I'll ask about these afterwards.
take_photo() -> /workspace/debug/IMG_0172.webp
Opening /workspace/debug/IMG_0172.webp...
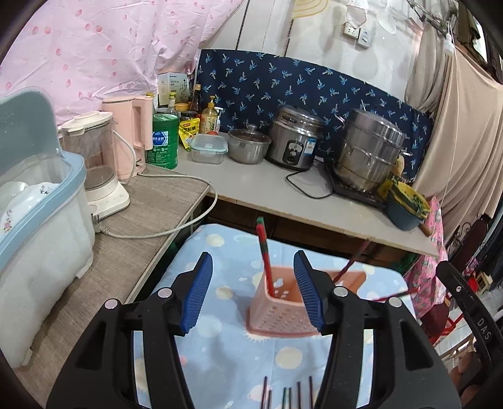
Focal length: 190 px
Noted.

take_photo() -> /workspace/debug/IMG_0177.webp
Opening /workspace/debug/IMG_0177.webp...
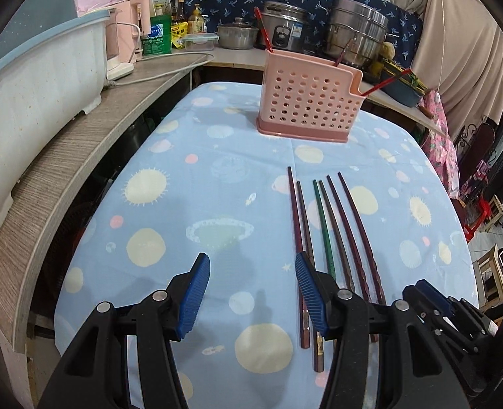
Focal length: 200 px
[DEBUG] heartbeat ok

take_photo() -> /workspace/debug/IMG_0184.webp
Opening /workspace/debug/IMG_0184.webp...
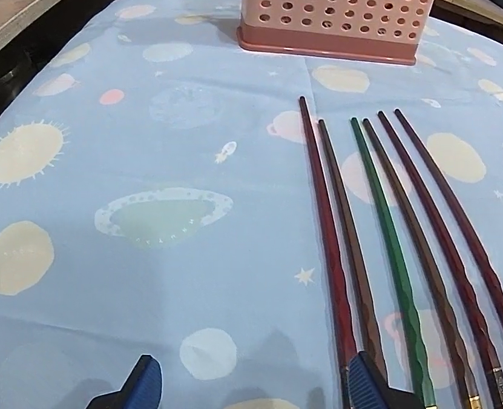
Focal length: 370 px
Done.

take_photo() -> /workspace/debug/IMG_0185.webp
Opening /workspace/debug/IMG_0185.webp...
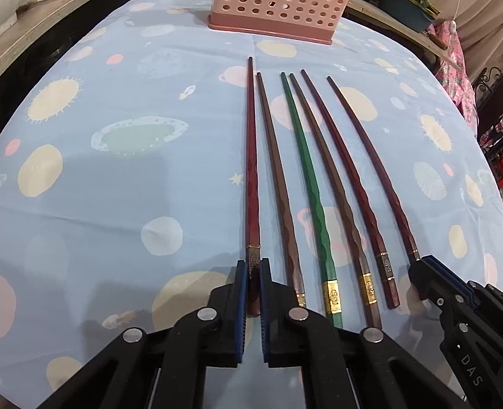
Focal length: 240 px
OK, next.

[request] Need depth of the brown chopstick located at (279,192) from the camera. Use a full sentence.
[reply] The brown chopstick located at (279,192) is at a depth of 6.2 inches.
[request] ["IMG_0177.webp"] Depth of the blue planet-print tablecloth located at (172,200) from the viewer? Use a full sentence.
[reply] In camera coordinates, the blue planet-print tablecloth located at (172,200) has a depth of 9.5 inches.
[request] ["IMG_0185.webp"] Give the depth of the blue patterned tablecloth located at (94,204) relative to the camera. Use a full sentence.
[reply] The blue patterned tablecloth located at (94,204) has a depth from the camera of 5.2 inches.
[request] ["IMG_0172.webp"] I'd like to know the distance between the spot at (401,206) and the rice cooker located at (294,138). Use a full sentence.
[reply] The Euclidean distance from the spot at (401,206) to the rice cooker located at (294,138) measures 21.4 inches.
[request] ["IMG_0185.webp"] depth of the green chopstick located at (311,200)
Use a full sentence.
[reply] The green chopstick located at (311,200) lies at roughly 6.2 inches from the camera.
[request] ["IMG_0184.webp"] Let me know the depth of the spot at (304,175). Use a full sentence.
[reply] The z-distance from the camera to the spot at (304,175) is 8.8 inches.
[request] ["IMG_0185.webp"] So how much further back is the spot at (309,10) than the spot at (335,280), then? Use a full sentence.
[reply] The range offset of the spot at (309,10) beyond the spot at (335,280) is 4.4 inches.
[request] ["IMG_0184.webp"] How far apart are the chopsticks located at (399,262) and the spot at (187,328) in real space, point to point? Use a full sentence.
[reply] Taking depth into account, the chopsticks located at (399,262) and the spot at (187,328) are 4.4 inches apart.
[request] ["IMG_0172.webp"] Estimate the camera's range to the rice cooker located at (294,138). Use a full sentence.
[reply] The distance from the camera to the rice cooker located at (294,138) is 29.7 inches.
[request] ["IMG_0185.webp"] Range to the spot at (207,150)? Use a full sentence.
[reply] The camera is separated from the spot at (207,150) by 6.4 inches.
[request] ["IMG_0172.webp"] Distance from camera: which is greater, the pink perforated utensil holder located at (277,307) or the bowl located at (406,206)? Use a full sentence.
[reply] Comparing how far the pink perforated utensil holder located at (277,307) and the bowl located at (406,206) are from the camera, the farther is the bowl.
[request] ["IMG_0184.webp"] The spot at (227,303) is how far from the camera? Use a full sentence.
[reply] The distance from the camera to the spot at (227,303) is 6.6 inches.
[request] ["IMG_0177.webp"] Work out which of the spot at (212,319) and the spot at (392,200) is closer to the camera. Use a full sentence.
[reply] Looking at the spot at (212,319) and the spot at (392,200), what sits nearer the lens is the spot at (212,319).
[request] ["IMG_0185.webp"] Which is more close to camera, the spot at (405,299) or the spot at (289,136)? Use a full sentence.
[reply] Depth-wise, of the spot at (405,299) and the spot at (289,136), the nearer is the spot at (405,299).
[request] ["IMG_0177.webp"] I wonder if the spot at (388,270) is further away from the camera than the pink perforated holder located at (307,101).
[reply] No.
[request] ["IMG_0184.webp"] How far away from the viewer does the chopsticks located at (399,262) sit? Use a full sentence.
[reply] The chopsticks located at (399,262) has a depth from the camera of 7.2 inches.
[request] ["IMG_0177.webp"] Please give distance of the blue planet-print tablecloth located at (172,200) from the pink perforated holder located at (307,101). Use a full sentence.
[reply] A string stretched from the blue planet-print tablecloth located at (172,200) to the pink perforated holder located at (307,101) would measure 10.1 inches.
